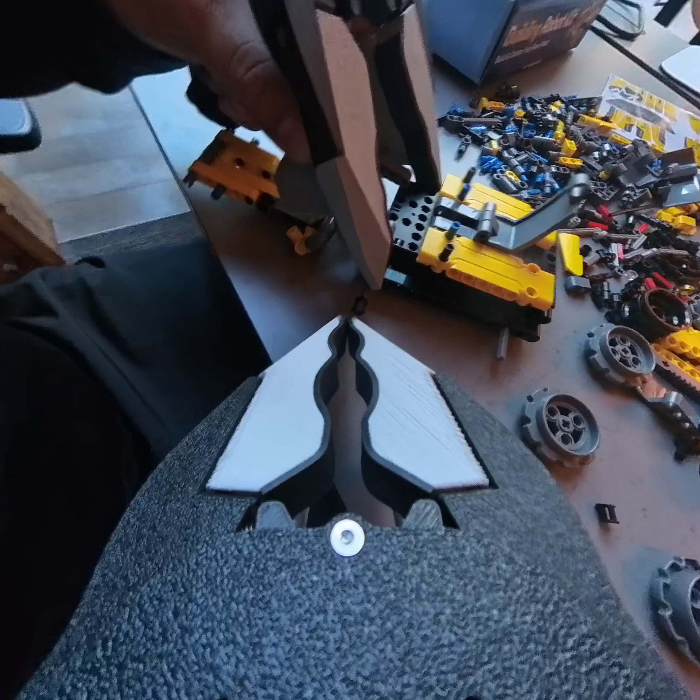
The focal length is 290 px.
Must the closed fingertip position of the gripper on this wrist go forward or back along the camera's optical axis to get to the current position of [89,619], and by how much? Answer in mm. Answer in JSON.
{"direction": "back", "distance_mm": 108}

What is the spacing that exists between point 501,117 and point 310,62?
253mm

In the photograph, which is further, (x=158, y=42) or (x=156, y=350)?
(x=156, y=350)

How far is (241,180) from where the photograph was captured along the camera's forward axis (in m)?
0.165

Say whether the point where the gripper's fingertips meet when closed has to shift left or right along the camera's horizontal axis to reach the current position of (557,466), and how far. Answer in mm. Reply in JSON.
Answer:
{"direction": "right", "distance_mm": 106}

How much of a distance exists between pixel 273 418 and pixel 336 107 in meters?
0.111

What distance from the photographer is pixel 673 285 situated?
0.710 ft

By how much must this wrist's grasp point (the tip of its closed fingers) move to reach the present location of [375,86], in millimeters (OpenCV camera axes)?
(14, -124, 1)

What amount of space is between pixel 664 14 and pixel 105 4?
2.191 metres

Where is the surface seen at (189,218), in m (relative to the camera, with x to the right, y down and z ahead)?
(-0.549, -0.451, 1.006)

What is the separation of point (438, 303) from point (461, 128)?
0.189 meters

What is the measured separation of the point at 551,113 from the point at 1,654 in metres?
0.483

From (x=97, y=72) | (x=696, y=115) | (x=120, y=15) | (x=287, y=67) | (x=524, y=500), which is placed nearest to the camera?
(x=524, y=500)

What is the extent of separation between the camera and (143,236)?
0.952 m

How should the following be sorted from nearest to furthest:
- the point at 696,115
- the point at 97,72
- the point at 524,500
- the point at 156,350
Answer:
the point at 524,500, the point at 97,72, the point at 156,350, the point at 696,115

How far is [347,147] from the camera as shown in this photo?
4.45 inches

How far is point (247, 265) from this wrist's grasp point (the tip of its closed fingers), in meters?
0.071

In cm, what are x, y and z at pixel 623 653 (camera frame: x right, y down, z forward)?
(3.9, 4.4, 4.2)

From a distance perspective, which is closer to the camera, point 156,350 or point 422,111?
point 422,111

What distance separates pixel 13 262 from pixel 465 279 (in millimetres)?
1170

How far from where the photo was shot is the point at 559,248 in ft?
0.711

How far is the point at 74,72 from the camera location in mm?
157

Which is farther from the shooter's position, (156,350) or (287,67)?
(156,350)

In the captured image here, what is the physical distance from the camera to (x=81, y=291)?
0.236 metres

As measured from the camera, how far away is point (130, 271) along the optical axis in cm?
25.3

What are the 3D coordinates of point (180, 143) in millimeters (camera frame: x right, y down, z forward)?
(-116, -142, 202)

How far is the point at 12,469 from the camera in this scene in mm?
123
